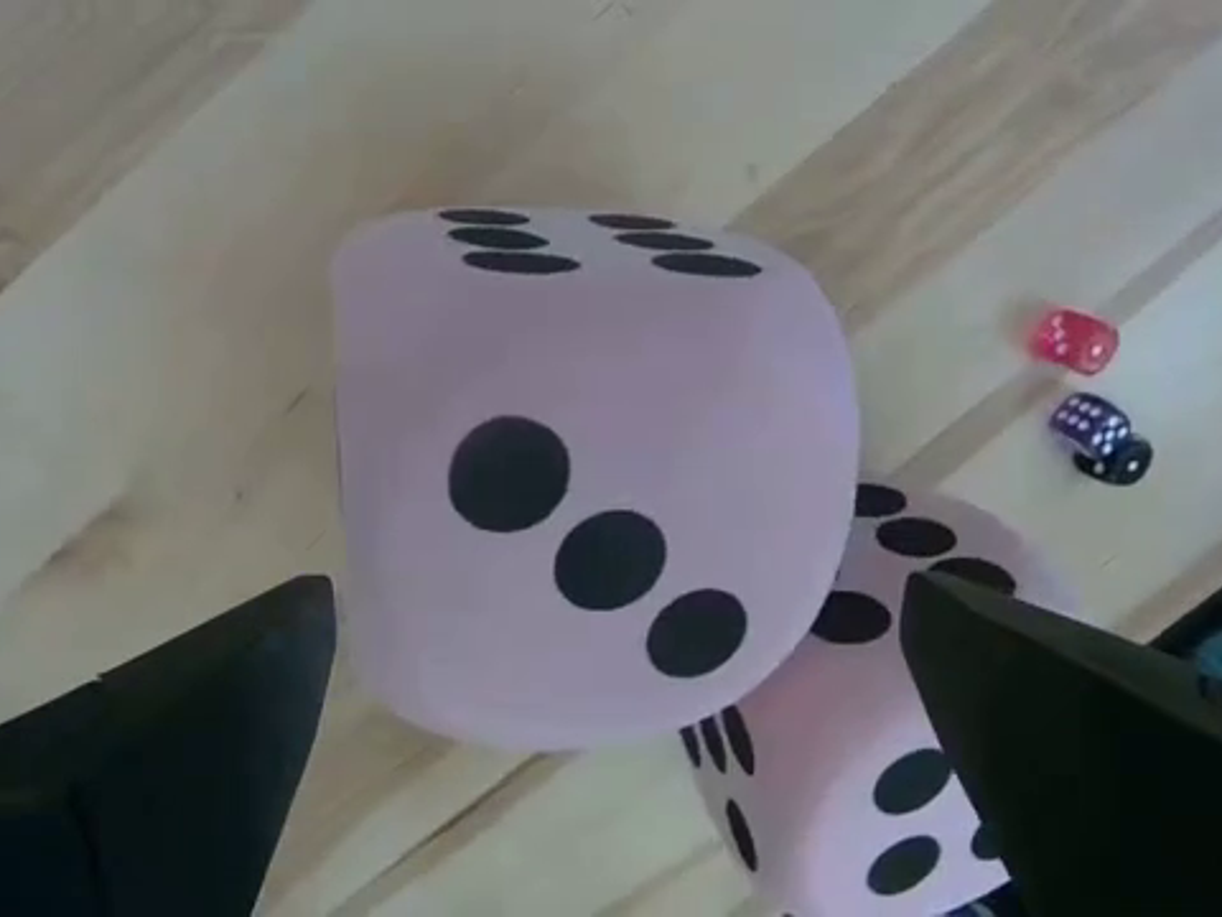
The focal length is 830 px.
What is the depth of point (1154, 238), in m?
0.220
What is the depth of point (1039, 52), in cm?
18.9
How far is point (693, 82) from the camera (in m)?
0.172
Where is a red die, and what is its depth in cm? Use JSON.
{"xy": [1073, 340], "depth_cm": 21.6}
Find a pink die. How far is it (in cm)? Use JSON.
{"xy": [596, 393], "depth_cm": 11.0}
